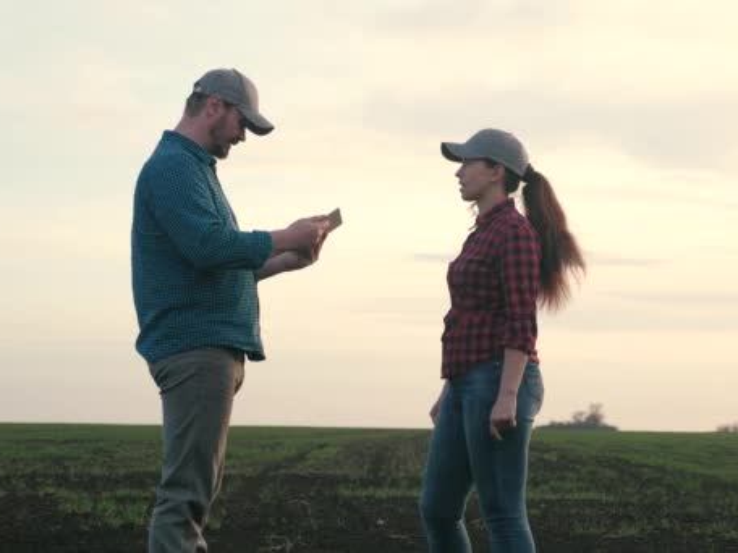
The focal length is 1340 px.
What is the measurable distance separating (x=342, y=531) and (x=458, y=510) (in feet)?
17.2

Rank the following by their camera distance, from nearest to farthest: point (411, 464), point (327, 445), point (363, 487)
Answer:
1. point (363, 487)
2. point (411, 464)
3. point (327, 445)

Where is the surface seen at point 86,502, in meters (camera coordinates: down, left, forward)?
(2.12, 2.65, 12.68)

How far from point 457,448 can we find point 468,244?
79cm

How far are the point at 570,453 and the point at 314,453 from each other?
5.56 meters

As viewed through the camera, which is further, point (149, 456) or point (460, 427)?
point (149, 456)

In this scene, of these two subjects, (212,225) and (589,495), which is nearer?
(212,225)

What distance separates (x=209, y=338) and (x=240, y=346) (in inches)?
5.2

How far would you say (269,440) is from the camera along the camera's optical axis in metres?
35.0

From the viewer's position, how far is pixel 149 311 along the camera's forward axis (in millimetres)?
4960

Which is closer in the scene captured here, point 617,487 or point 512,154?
point 512,154

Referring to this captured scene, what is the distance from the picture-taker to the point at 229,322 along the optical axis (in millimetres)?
4911

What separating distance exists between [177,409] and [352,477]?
12.5 metres

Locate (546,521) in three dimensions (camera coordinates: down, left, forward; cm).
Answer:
(210, -152, 1142)

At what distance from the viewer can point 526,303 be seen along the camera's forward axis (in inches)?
195

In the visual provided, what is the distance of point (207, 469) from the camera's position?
193 inches

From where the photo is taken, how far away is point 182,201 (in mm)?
4885

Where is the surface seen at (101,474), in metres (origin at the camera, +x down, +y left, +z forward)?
(2.57, 3.47, 17.52)

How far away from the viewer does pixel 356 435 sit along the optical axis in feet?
140

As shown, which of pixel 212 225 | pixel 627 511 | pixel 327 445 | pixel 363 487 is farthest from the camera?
pixel 327 445

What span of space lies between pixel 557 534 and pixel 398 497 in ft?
11.2

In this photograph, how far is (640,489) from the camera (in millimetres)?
16055

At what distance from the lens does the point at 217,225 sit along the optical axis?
15.9 ft
